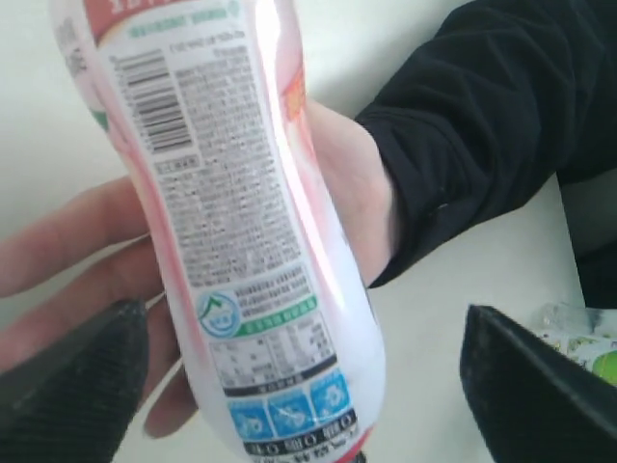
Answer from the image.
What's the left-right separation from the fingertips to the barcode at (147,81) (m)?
0.034 metres left

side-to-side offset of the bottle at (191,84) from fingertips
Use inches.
1.0 inches left

